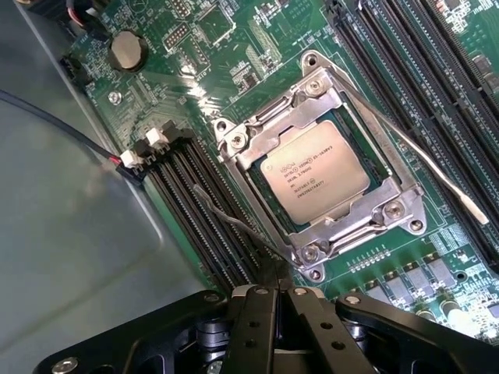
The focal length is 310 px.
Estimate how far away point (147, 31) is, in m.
0.172
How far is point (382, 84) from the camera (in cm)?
14.1
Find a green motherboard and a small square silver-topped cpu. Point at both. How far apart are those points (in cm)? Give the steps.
Green motherboard: pixel (224, 56), depth ≈ 16.2 cm
Small square silver-topped cpu: pixel (314, 173), depth ≈ 15.1 cm
Offset across the image ≈ 7.8 cm
Depth offset = 16.2 - 15.1 = 1.1 cm
Total distance = √(offset across the image² + depth offset²) = √(7.8² + 1.1²) = 7.9 cm
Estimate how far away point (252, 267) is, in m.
0.174
